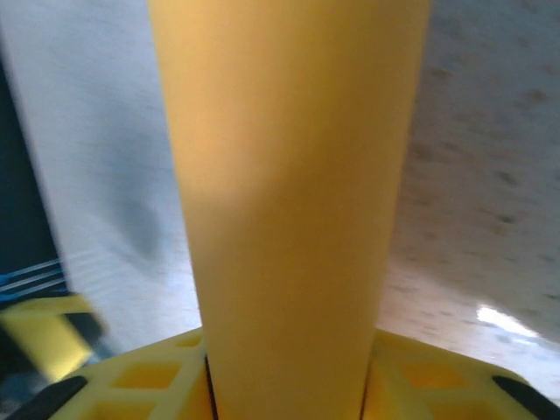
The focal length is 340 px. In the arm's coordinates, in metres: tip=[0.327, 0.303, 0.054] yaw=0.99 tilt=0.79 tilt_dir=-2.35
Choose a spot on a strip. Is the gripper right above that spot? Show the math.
Strip: pixel (289, 175)
Going straight down, the gripper lands at: (373, 280)
Gap right in the image ≈ 0.022 m (measured in the arm's xy plane; from this camera angle, the point appears left of the landing spot)
Gap up in the image ≈ 0.052 m
Image right, in the arm's axes = (cos(yaw), sin(yaw)) = (cos(0.99), sin(0.99)) = (0.549, 0.836)
Image up, in the arm's axes = (-sin(yaw), cos(yaw)) = (-0.836, 0.549)
Move = gap right · image right + gap up · image up = 0.022 · (0.549, 0.836) + 0.052 · (-0.836, 0.549) = (-0.031, 0.047) m
Goal = tip + move = (0.327, 0.303) + (-0.031, 0.047) = (0.296, 0.350) m
Distance to move = √((-0.031)² + 0.047²) = 0.056 m
Lined up (within 0.02 m)? 0.056 ≥ 0.02, so no
